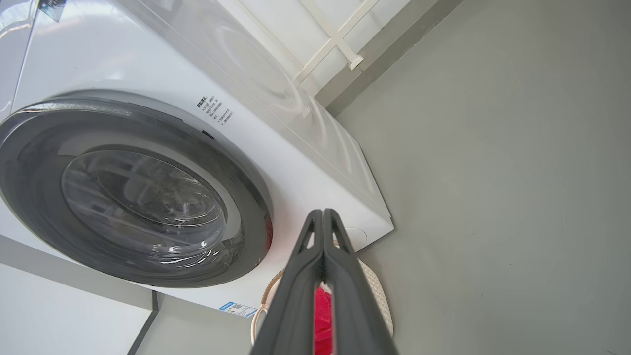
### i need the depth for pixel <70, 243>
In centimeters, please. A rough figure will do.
49 cm

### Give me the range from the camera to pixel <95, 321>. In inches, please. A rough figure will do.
53 in

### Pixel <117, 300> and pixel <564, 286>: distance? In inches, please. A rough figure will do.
78 in

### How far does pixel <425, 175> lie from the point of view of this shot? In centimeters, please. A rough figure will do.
60 cm

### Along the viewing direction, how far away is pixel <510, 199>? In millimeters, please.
427 mm

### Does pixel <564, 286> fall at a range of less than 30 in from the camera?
yes

